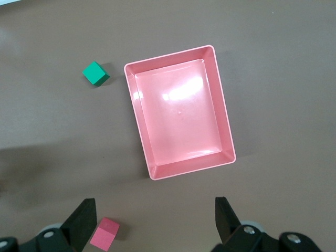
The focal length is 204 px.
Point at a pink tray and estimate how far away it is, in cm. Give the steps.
Position in the image: (137, 120)
Edge pixels: (168, 54), (194, 171)
Apparent size = √((194 − 168)² + (171 − 54)²) = 120 px
Physical size ≈ 32.3 cm
Depth = focal length × physical size / apparent size = 204 × 32.3 / 120 = 54.9 cm
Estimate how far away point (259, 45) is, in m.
0.616
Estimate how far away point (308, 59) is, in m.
0.620
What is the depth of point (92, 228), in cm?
14.4
